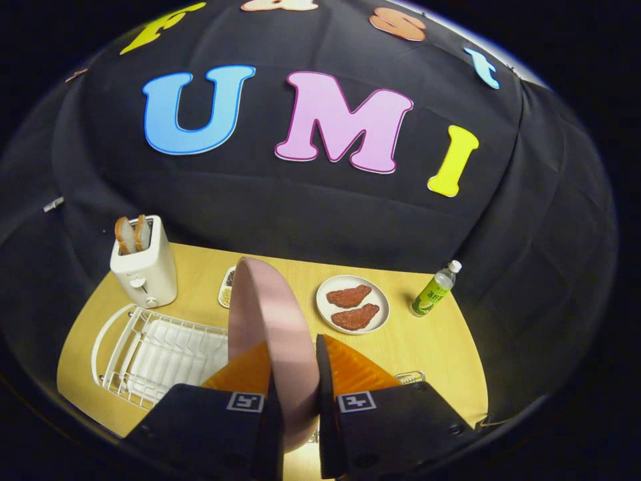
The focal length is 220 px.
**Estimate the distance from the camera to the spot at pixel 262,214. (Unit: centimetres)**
62.6 cm, roughly.

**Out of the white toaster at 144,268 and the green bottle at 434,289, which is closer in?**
The white toaster is closer.

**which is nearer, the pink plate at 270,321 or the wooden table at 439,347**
The pink plate, it seems.

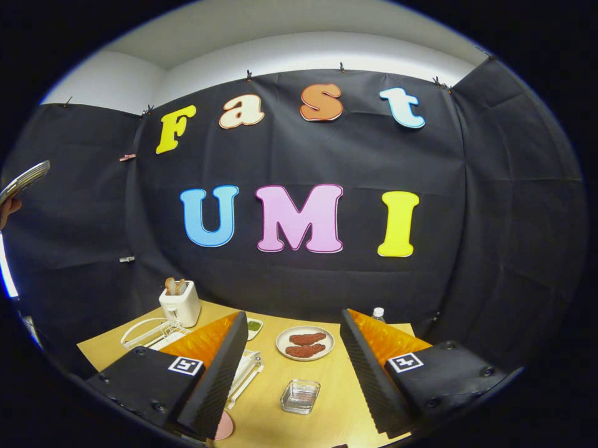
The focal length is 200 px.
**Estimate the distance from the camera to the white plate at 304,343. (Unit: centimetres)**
56.6 cm, roughly.

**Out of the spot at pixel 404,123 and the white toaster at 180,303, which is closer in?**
The white toaster at 180,303 is closer.

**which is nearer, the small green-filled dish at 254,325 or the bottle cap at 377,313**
The bottle cap, it seems.

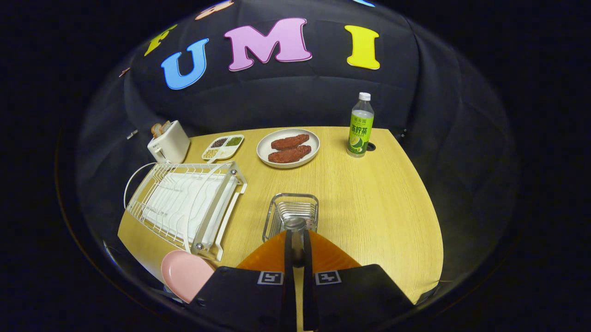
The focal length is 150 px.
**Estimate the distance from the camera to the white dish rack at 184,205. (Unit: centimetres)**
33.9 cm, roughly.

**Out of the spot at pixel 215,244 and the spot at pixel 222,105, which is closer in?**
The spot at pixel 215,244 is closer.

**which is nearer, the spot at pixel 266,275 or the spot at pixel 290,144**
The spot at pixel 266,275, it seems.

